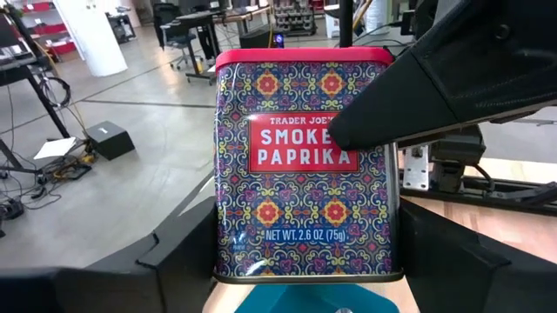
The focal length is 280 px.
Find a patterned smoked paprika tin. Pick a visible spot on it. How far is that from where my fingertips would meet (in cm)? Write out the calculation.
Where the fingertips would meet: at (307, 208), depth ≈ 11.0 cm
Patterned smoked paprika tin: at (308, 194), depth ≈ 9.0 cm
Forward = object depth − fingertip depth = 9.0 − 11.0 = -2.0 cm
Right of the fingertips ≈ -0.1 cm
Down from the fingertips ≈ -0.8 cm
Total distance = √(forward² + right² + down²) = √((-2.0)² + (-0.1)² + (-0.8)²) = 2.2 cm
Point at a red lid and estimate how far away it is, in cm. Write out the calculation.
Location: (354, 53)
Opposite edges: (217, 60), (389, 53)
Apparent size = √((389 − 217)² + (60 − 53)²) = 172 px
Actual size ≈ 5.8 cm
Depth = focal length × actual size ÷ apparent size = 280 × 5.8 ÷ 172 = 9.4 cm
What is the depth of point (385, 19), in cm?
120.4
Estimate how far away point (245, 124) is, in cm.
9.3
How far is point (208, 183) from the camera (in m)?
2.288
